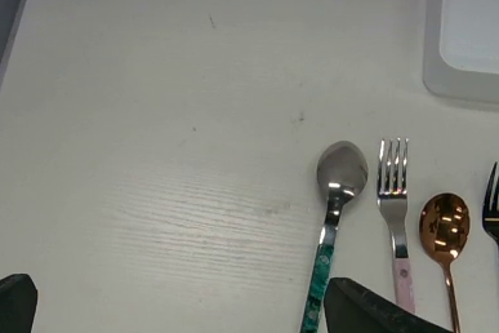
Suppose the image is rotated so its right edge becomes the top edge. Would the teal-handled spoon at <343, 167> be below or above the black fork at <498, 209>? Return JSON. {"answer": "below"}
Would 'it's to the right of the copper spoon at <446, 216>' be a correct hint for locating the teal-handled spoon at <343, 167> in this photo? Return JSON. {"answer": "no"}
Pushing the copper spoon at <446, 216> leftward: does that bring it nearer the image centre? Return JSON. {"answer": "yes"}
